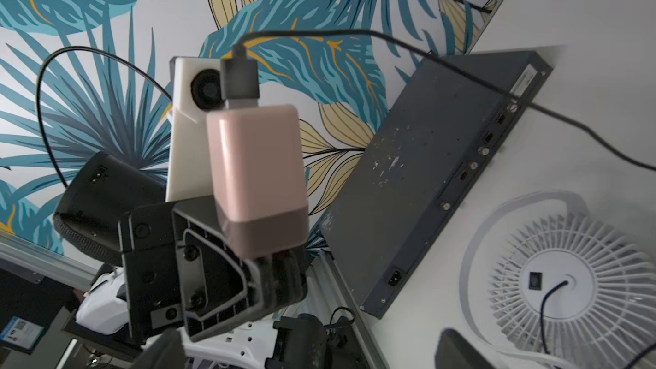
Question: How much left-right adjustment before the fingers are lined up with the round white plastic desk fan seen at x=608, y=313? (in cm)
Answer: 22.3 cm to the right

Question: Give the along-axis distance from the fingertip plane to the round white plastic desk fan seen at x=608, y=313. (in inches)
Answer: about 4.0 in

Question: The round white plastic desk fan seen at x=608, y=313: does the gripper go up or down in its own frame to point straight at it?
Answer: down

